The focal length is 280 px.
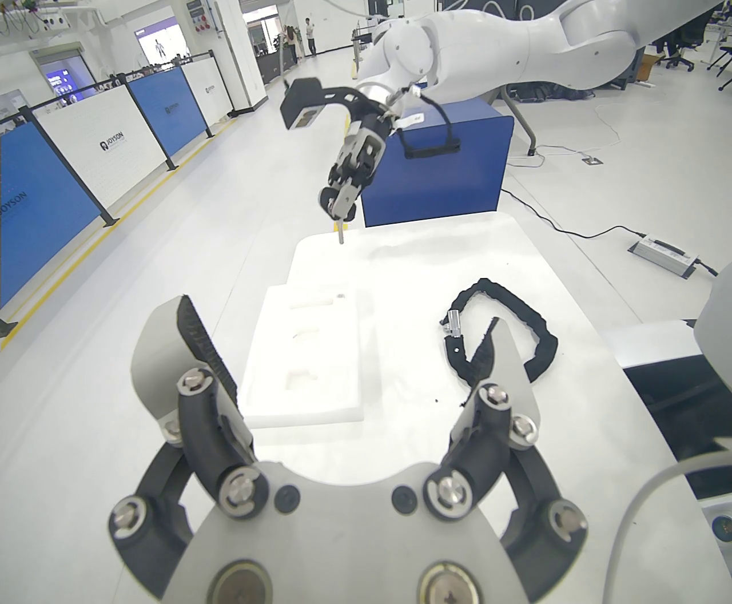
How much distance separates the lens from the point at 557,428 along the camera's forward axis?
36.4cm

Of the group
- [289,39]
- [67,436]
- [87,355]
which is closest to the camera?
[67,436]

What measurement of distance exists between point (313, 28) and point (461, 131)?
764.2cm

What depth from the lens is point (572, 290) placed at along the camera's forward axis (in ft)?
4.144

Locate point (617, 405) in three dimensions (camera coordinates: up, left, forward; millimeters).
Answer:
(-141, -382, 366)

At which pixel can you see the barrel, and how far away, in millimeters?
(455,321), 476 millimeters

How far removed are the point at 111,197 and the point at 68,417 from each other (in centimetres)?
258.3

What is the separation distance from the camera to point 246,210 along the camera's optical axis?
2.386 metres

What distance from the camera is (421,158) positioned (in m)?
0.712

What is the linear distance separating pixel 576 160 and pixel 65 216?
176.53 inches

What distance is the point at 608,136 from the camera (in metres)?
2.277

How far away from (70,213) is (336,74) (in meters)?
5.360

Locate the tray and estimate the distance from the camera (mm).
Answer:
(310, 406), 416 mm

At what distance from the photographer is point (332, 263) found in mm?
716

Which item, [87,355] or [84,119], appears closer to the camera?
[87,355]

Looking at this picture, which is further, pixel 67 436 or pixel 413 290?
pixel 67 436

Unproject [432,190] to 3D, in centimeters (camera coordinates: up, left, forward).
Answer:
(32.9, -23.1, 76.8)

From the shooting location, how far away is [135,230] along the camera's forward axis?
101.40 inches

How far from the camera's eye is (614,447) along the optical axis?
33.3 centimetres

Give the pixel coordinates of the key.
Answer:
(340, 230)
